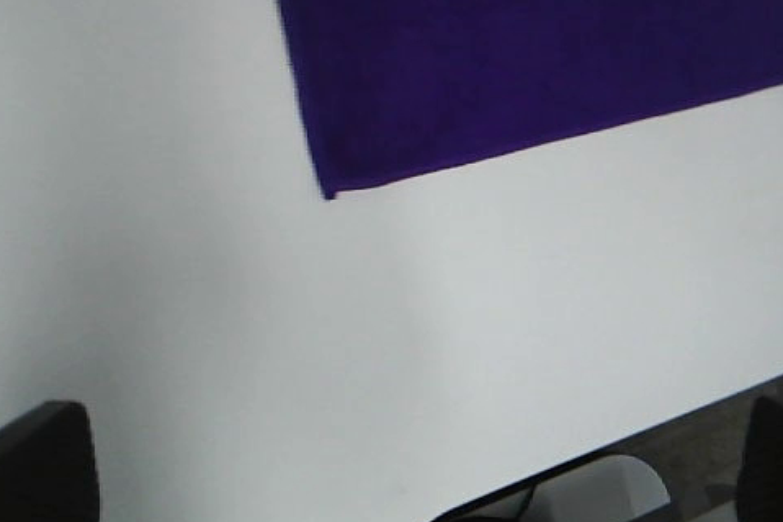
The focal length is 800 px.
[INFO] the towel seen at <571, 22> sideways distance from gripper: 70 mm right.
[INFO] EE-frame vertical error the towel seen at <571, 22>: 38 mm up.
[INFO] the towel seen at <571, 22> forward offset from the jaw tips along the gripper's pointing direction: 262 mm.
